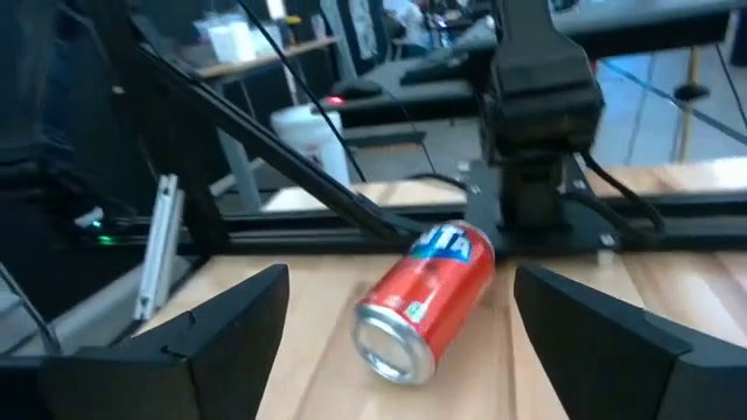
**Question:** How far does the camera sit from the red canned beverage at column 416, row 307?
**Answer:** About 224mm from the camera.

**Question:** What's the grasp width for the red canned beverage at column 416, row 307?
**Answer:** Probably around 58mm.

